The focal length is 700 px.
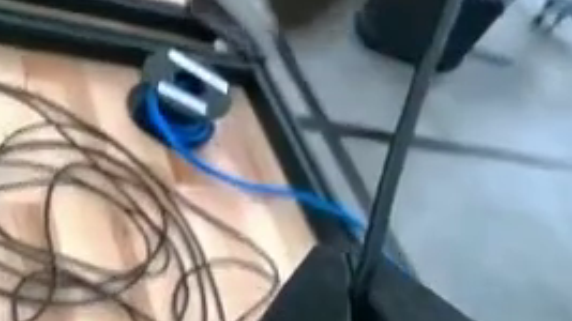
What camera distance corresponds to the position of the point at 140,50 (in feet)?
1.67

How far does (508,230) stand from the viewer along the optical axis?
2350 mm

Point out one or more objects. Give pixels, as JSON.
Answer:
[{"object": "wire", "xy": [390, 193]}]

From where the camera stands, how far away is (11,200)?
0.38 meters

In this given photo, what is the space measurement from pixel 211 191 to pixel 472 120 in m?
2.50

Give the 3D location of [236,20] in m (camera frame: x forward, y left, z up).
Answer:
(0.138, 0.010, 0.028)

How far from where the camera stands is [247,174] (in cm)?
49.9

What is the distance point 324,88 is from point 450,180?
21.31 inches

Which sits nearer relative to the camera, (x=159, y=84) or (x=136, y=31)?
(x=159, y=84)

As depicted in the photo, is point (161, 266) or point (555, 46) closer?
point (161, 266)

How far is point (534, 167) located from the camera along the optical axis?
282.7 centimetres

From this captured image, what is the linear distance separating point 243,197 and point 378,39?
2.42 m

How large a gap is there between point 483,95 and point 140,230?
287.5 centimetres

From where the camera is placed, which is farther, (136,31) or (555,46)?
(555,46)

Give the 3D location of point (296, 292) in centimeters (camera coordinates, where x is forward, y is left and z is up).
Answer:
(8.2, -0.1, -1.5)

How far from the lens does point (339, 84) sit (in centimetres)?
246.4

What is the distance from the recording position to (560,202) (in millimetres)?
2731

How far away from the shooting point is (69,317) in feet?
1.14
